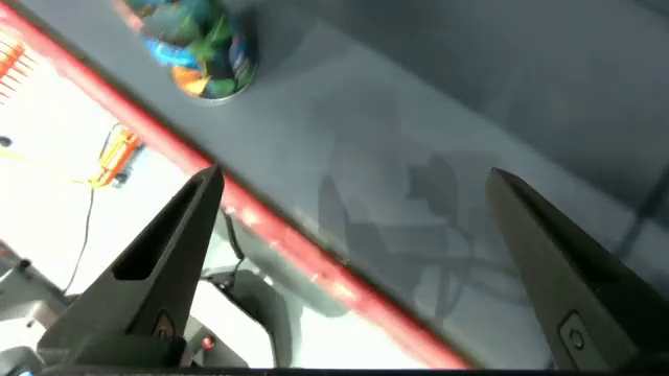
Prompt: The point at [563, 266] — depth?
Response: 8.3 centimetres.

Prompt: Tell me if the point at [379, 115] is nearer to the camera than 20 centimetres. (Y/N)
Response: N.

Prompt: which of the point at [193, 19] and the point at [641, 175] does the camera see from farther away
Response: The point at [641, 175].

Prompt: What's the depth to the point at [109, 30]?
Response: 30.4 centimetres.

